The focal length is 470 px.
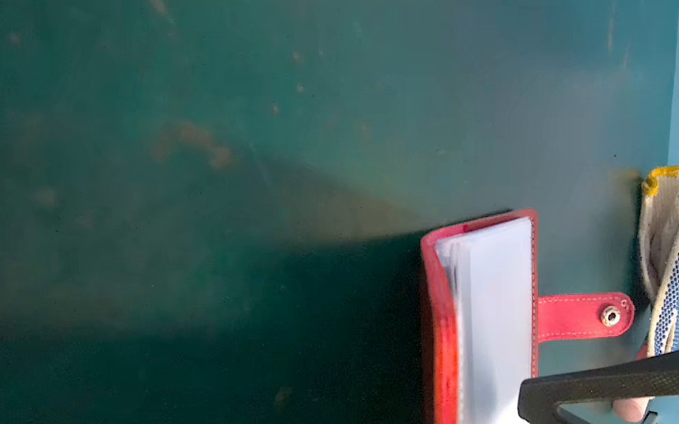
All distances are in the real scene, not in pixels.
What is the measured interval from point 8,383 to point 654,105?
496 mm

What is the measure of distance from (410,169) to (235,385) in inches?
2.79

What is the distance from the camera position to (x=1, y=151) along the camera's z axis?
74 mm

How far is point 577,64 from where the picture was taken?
23.8cm

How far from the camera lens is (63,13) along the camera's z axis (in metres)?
0.078

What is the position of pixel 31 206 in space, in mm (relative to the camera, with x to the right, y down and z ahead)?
(-41, 0, 76)

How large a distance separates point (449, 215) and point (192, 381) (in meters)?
0.091

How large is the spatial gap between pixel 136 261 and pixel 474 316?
0.097 metres

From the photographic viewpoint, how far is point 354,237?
0.394ft

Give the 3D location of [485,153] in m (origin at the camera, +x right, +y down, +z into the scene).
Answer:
(0.054, -0.020, 0.167)

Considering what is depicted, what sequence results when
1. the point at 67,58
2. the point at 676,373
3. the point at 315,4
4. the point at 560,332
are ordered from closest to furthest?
the point at 67,58
the point at 315,4
the point at 676,373
the point at 560,332

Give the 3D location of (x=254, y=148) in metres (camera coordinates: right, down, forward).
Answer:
(-0.016, -0.011, 0.100)

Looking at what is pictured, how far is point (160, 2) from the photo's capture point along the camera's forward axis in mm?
87

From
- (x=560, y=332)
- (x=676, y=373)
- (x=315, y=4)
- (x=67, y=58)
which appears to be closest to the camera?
(x=67, y=58)

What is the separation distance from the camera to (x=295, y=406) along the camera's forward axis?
10.9 cm

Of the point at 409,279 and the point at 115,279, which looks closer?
the point at 115,279

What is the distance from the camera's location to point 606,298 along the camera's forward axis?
183 millimetres

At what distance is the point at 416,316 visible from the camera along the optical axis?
141 millimetres

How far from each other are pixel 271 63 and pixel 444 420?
0.254 feet

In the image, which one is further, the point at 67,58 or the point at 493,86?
the point at 493,86

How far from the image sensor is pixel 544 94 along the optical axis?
0.205m

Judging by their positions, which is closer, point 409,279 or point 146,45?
point 146,45

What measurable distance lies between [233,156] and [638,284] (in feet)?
1.414
